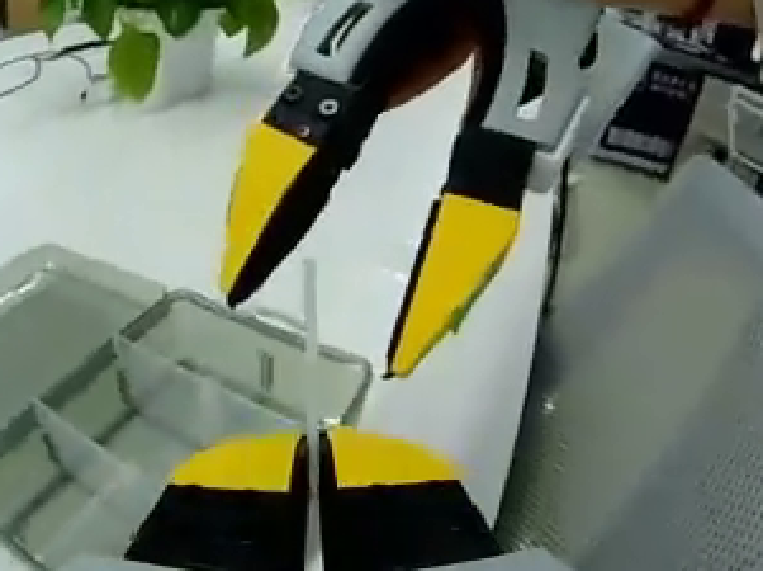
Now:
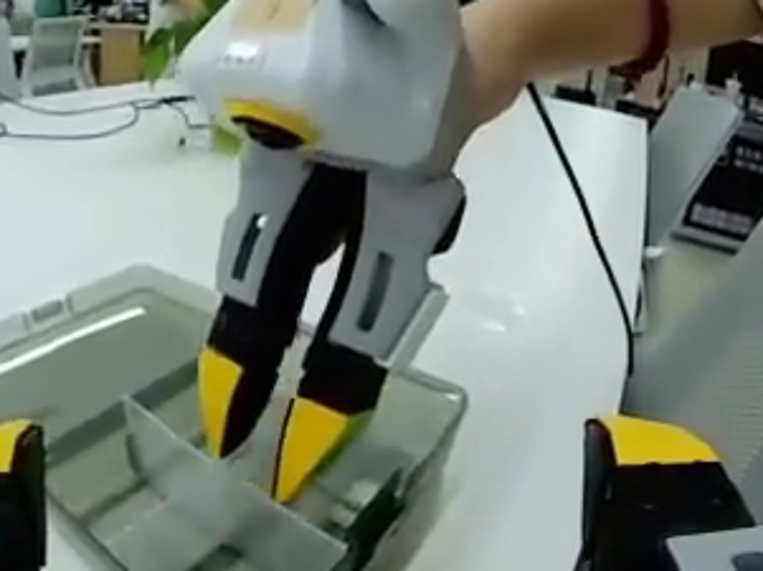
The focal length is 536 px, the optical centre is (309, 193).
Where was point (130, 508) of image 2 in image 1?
[59, 509]
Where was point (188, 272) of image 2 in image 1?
[89, 247]
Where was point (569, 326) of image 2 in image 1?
hidden
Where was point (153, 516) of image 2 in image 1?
[88, 513]
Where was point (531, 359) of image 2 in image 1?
hidden
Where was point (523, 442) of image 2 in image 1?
[436, 404]
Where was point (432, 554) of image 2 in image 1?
hidden
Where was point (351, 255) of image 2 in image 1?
moved
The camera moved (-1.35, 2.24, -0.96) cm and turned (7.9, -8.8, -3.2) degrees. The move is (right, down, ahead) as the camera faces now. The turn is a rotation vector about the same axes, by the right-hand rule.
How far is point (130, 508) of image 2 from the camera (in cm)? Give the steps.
In image 1: (59, 509)
Lens distortion: too large to triangulate
Depth ≈ 19.7 cm
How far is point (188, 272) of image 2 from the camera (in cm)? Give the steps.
In image 1: (89, 247)
Lens distortion: too large to triangulate
Depth ≈ 41.4 cm
